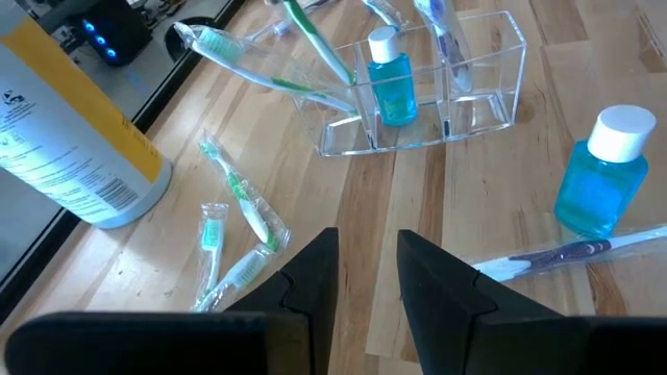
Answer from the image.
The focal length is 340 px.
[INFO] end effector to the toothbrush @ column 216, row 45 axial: 15 cm
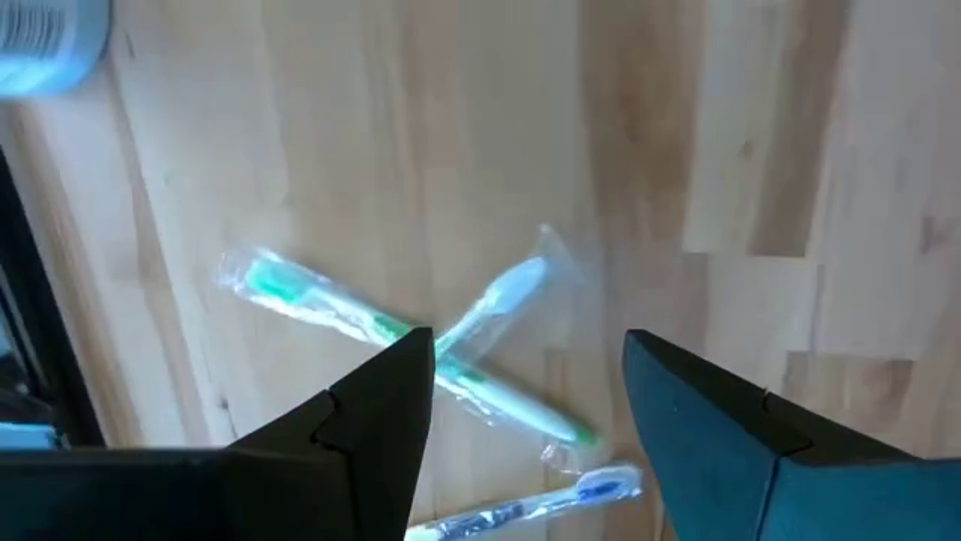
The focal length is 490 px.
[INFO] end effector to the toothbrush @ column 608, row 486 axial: 9 cm
